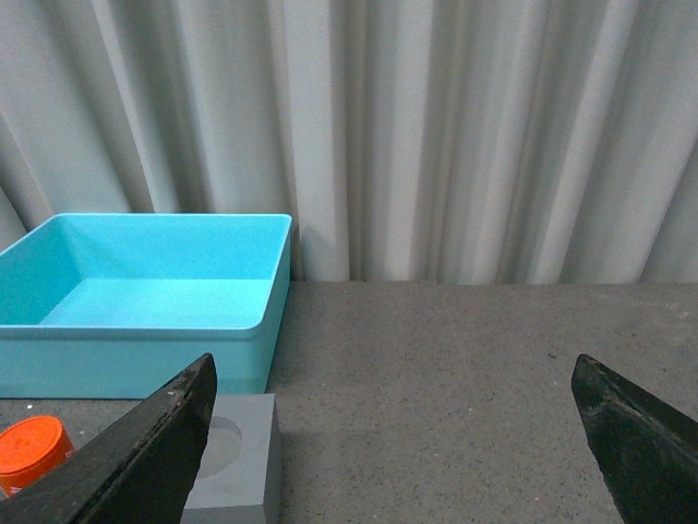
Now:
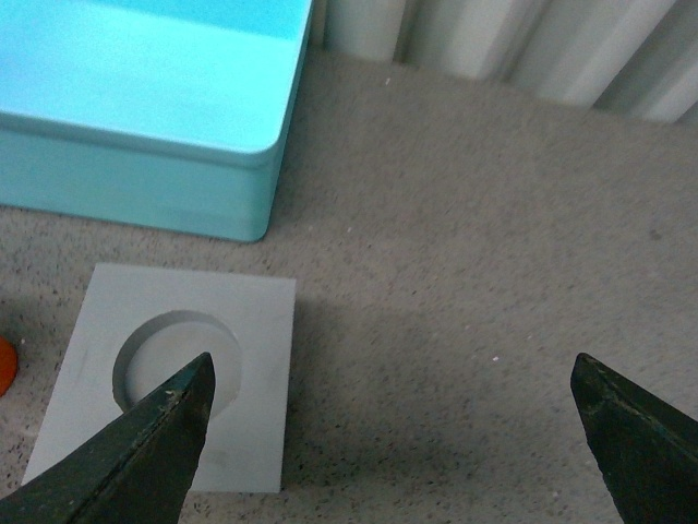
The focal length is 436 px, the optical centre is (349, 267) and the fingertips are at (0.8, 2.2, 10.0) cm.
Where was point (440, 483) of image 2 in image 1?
out of view
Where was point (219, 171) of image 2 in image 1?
[229, 345]
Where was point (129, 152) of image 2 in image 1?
[175, 339]
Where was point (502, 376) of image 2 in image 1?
[441, 466]
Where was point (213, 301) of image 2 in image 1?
[224, 410]
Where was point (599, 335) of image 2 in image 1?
[516, 429]
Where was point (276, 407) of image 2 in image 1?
[261, 459]
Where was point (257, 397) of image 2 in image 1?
[250, 456]
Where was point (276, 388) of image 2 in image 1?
[261, 449]
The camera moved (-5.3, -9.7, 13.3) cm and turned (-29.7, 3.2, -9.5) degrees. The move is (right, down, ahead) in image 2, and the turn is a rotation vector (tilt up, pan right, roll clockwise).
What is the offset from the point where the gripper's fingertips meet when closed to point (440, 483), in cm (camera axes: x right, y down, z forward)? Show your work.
Same point in image 1: out of view, so can't triangulate
Estimated depth ≈ 24.1 cm
Right of the camera = (x - centre x) * depth / focal length = (440 - 349) * 24.1 / 436 = 5.0 cm
Down from the camera = (y - centre y) * depth / focal length = (483 - 267) * 24.1 / 436 = 11.9 cm
Offset = (right, down, depth) - fingertips = (5.0, 11.9, 24.1) - (0.8, 2.2, 10.0) = (4.2, 9.7, 14.1) cm
Between the fingers? no
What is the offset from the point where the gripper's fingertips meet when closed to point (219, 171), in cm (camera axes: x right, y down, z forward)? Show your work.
Same point in image 1: (229, 345)
Lens distortion: small
With the camera's turn undone = (229, 345) rotated by (29.7, -3.2, 9.5) degrees = (202, 87)
Parallax in y = 87 - 171 = -84 px
Pixels from centre = 87 - 267 = -180 px
Depth = (focal length * move down - pixels from centre * move ahead) / parallax = (436 * (-9.7) - (-180) * 13.3) / (-84) = (-4229.2 - (-2394)) / (-84) = -1835.2 / (-84) = 21.8 cm
Right of the camera = (x - centre x) * depth / focal length = (219 - 349) * 21.8 / 436 = -6.5 cm
Down from the camera = (y - centre y) * depth / focal length = (171 - 267) * 21.8 / 436 = -4.8 cm
Offset = (right, down, depth) - fingertips = (-6.5, -4.8, 21.8) - (0.8, 2.2, 10.0) = (-7.3, -7.0, 11.8) cm
Between the fingers? no
